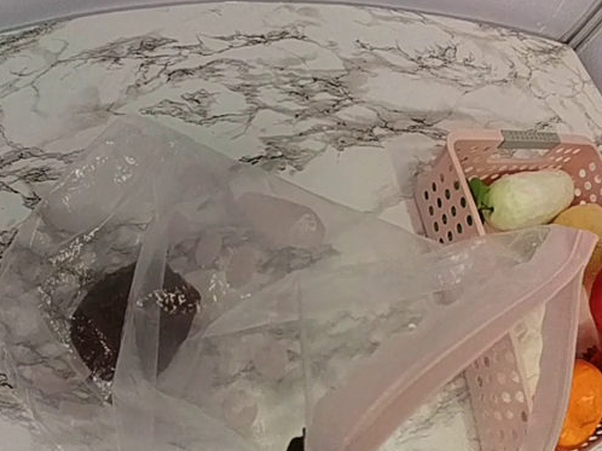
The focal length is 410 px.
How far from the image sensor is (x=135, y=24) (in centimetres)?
39.0

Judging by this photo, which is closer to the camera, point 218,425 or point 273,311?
point 218,425

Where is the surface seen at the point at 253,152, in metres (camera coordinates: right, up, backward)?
(-0.042, 0.063, -0.351)

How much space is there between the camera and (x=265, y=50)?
406mm

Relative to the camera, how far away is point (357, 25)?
454mm

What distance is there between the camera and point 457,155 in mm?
319

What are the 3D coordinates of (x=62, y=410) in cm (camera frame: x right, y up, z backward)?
(-17.2, -13.0, -23.8)

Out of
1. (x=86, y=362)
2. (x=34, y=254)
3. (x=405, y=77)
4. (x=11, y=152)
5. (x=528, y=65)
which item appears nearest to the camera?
(x=86, y=362)

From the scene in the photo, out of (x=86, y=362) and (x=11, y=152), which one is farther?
(x=11, y=152)

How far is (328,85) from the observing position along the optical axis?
0.402 m

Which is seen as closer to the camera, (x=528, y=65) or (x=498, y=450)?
(x=498, y=450)

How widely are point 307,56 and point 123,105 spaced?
0.197 m

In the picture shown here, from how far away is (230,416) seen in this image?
0.263 metres

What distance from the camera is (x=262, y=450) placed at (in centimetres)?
25.7

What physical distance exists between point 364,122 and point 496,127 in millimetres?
174

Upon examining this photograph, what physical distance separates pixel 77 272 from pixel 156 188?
0.093 m

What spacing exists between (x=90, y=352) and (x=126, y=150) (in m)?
0.170

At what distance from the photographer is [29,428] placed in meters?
0.226

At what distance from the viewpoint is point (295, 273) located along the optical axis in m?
0.309

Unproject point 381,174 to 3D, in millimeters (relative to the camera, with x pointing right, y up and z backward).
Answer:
(74, 47, -370)

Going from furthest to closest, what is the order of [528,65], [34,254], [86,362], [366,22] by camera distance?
1. [528,65]
2. [366,22]
3. [34,254]
4. [86,362]

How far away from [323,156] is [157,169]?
146 mm

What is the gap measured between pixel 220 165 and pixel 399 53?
0.867ft
